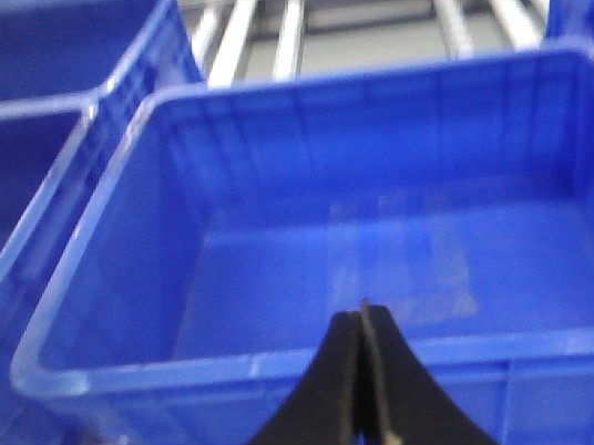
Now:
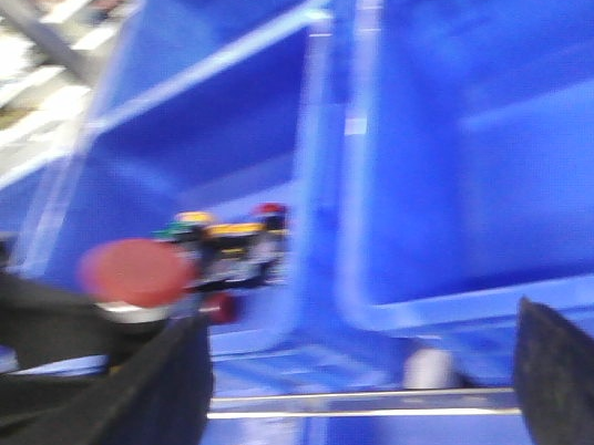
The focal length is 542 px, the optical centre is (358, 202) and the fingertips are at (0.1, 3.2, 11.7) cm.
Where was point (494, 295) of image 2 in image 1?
[174, 369]
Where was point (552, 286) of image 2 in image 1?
[231, 362]
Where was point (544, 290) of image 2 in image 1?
[223, 366]
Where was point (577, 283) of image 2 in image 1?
[254, 361]
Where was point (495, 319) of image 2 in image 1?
[165, 393]
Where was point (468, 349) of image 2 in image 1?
[138, 436]
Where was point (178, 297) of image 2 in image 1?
out of view
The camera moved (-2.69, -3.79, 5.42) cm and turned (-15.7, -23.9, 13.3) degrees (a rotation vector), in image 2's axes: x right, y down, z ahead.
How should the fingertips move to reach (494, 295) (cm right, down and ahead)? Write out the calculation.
Match in image 1: (174, 369)
Lens distortion: small
Without the rotation = (174, 369) rotated by (15.7, 23.9, -13.3) degrees = (432, 220)
Shift in y = 220 - 295 = -75 px
Pixels from centre = 220 - 202 = 18 px
Depth = (focal length × move down - pixels from centre × move ahead) / shift = (542 × (-3.79) - 18 × 5.42) / (-75) = (-2054.18 - 97.56) / (-75) = -2151.74 / (-75) = 28.7 cm
Right of the camera = (x - centre x) × depth / focal length = (494 - 358) × 28.7 / 542 = 7.2 cm
Down from the camera = (y - centre y) × depth / focal length = (295 - 202) × 28.7 / 542 = 4.9 cm
From the fingertips = (right, down, depth) - fingertips = (7.2, 4.9, 28.7) - (0.1, 3.2, 11.7) = (7.1, 1.7, 17.0) cm
If I closed now, would that point be between the fingertips? no
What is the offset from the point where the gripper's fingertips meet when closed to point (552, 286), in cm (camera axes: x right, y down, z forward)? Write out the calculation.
Match in image 1: (231, 362)
Lens distortion: small
Without the rotation = (231, 362) rotated by (15.7, 23.9, -13.3) degrees = (482, 206)
Shift in y = 206 - 286 = -80 px
Pixels from centre = 206 - 202 = 4 px
Depth = (focal length × move down - pixels from centre × move ahead) / shift = (542 × (-3.79) - 4 × 5.42) / (-80) = (-2054.18 - 21.68) / (-80) = -2075.86 / (-80) = 25.9 cm
Right of the camera = (x - centre x) × depth / focal length = (552 - 358) × 25.9 / 542 = 9.3 cm
Down from the camera = (y - centre y) × depth / focal length = (286 - 202) × 25.9 / 542 = 4.0 cm
From the fingertips = (right, down, depth) - fingertips = (9.3, 4.0, 25.9) - (0.1, 3.2, 11.7) = (9.2, 0.8, 14.2) cm
If I closed now, would that point be between the fingertips? no
